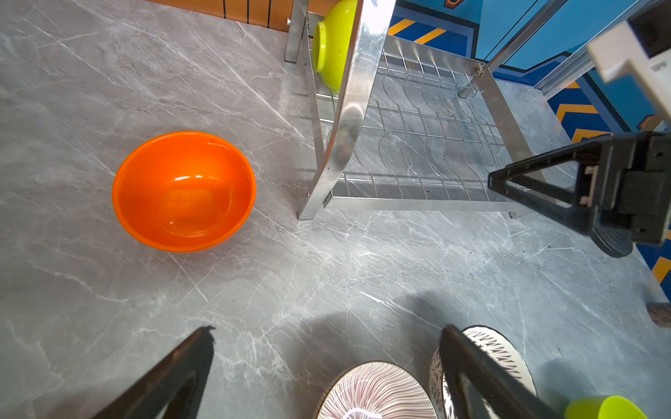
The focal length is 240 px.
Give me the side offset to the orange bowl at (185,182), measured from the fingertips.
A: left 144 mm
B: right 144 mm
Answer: A
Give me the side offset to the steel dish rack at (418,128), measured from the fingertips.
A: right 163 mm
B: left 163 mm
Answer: A
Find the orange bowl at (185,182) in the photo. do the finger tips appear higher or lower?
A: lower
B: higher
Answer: A
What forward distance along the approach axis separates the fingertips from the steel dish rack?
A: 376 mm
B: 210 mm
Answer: A
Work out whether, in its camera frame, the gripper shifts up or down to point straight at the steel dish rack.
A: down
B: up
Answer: B
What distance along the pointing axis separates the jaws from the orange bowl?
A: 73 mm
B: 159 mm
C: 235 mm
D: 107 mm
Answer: B
